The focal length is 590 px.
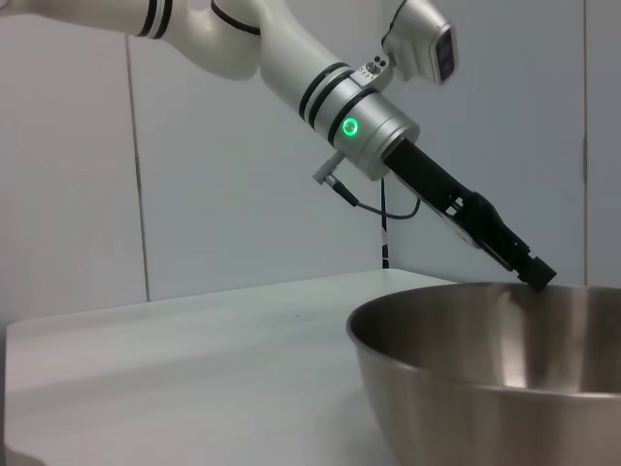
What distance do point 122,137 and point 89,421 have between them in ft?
1.60

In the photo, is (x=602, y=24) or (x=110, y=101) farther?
(x=110, y=101)

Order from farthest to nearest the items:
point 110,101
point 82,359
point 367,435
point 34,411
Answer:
point 110,101
point 82,359
point 34,411
point 367,435

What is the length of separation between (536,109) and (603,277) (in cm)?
21.3

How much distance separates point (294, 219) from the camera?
964mm

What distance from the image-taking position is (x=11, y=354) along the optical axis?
63.4cm

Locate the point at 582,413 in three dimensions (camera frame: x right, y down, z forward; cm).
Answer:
(11.0, 7.4, 24.5)

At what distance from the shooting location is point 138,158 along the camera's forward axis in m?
0.85

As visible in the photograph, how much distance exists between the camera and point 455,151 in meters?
0.85

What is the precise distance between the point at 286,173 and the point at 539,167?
39.0 centimetres

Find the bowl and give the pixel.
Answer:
(485, 369)

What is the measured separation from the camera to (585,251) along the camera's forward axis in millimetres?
682

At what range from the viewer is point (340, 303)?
0.81 metres

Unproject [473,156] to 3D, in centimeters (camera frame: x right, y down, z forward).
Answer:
(21.7, -10.7, 81.7)

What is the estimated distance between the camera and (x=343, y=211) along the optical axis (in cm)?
100.2

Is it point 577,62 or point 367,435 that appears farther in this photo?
point 577,62

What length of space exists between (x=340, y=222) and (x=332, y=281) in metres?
0.10

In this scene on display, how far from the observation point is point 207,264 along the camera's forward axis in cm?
90.6
